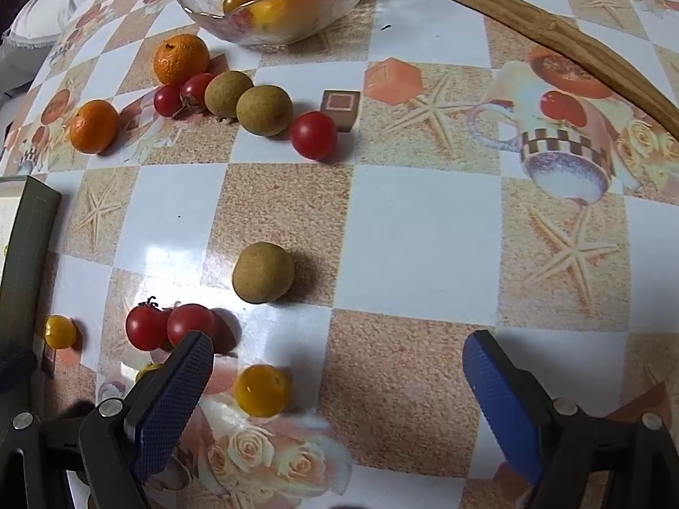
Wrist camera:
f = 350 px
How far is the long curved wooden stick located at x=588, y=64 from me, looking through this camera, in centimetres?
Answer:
13.4 cm.
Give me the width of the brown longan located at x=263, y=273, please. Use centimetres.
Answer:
2.4 cm.
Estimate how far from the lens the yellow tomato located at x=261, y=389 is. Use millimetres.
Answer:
121 mm.
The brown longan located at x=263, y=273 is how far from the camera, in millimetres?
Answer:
130 mm.
